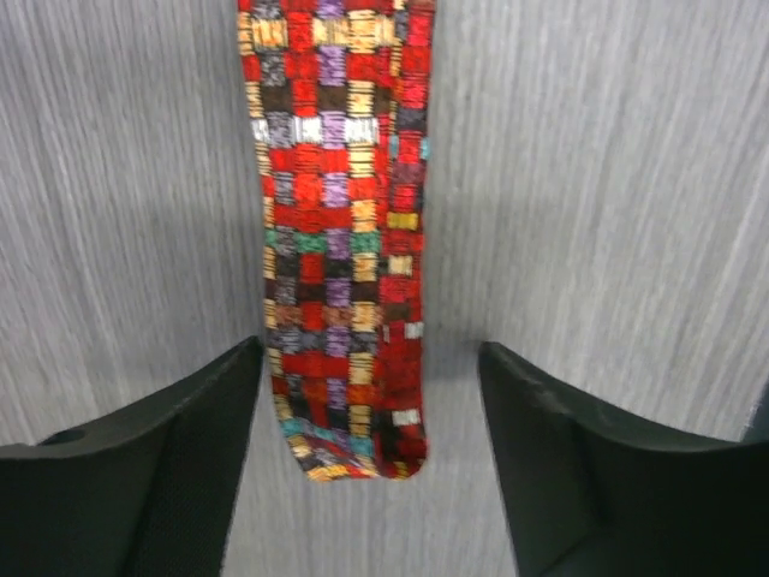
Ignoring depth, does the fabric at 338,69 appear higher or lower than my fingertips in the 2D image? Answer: In the 2D image, the fabric at 338,69 appears higher than the fingertips.
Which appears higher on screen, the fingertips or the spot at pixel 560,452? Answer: The fingertips are higher in the picture.
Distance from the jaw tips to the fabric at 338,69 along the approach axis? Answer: 1.0 in in the pointing direction.
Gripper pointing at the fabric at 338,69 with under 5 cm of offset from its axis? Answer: No
